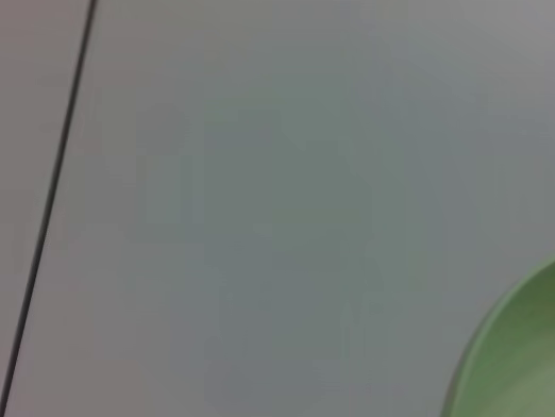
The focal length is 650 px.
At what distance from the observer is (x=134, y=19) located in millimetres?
410

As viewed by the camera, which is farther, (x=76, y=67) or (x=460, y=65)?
(x=460, y=65)

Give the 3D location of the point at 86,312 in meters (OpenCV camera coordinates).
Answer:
(-0.110, 0.060, 0.373)

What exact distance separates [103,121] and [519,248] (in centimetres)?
30.2

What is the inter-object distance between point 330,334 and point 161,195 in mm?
139

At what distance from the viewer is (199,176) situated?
15.97 inches

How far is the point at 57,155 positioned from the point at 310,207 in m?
0.161

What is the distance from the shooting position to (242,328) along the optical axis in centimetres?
39.8

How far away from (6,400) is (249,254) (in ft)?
0.523

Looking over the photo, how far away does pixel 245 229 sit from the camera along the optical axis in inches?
16.10

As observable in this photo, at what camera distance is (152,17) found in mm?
413

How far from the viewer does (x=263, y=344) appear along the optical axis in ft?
1.313

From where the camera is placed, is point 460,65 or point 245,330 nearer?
point 245,330

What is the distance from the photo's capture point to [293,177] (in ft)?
1.396

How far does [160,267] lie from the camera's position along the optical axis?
389mm

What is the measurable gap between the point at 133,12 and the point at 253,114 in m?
0.099

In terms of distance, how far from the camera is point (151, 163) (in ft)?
1.305

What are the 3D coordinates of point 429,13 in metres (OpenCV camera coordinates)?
(0.111, -0.143, 0.479)

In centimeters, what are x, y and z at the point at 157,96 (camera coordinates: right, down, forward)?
(-7.5, -7.1, 40.6)

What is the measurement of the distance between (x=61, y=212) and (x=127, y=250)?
4.4 centimetres

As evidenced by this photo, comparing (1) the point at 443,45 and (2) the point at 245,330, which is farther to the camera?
(1) the point at 443,45
